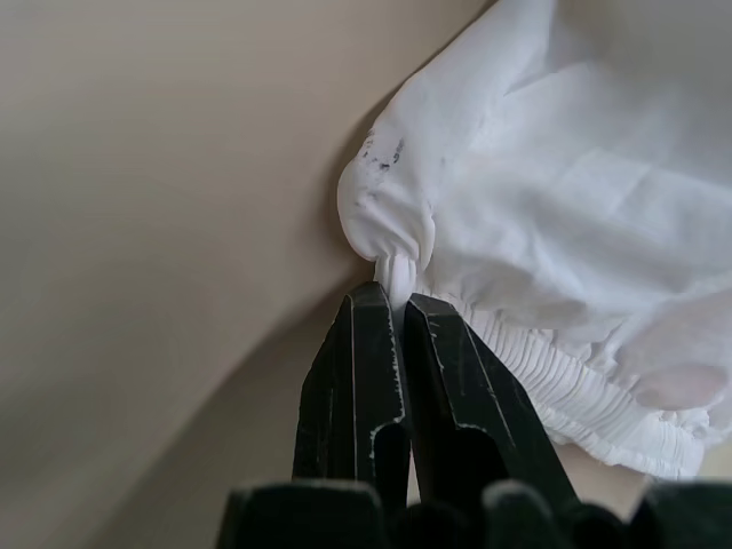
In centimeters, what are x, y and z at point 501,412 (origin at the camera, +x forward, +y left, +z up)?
(6.1, -1.9, -1.9)

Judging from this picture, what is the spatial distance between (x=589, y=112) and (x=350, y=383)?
83mm

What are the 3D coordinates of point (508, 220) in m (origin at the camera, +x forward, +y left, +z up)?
(0.097, -0.032, 0.011)

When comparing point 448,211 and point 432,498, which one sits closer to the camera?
point 432,498

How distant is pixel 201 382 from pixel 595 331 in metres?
0.09

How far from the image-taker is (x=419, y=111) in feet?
0.29

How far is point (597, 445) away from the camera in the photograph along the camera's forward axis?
0.398 ft

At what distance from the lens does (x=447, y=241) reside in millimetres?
94

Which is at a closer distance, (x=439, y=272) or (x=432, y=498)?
(x=432, y=498)

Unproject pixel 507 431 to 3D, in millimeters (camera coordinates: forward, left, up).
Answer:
(59, -19, -21)

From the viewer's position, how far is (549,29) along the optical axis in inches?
3.88

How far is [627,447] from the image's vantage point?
12.3 centimetres

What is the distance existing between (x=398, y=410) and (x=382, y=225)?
37 millimetres

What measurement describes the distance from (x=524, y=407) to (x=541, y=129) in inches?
2.54

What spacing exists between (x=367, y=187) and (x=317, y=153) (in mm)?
16

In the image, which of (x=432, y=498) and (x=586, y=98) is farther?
(x=586, y=98)

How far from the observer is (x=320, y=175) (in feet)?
0.32

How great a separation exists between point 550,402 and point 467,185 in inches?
2.31

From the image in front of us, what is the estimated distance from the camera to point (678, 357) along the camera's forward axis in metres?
0.12

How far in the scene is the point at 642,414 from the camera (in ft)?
0.40

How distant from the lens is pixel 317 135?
9.4 centimetres
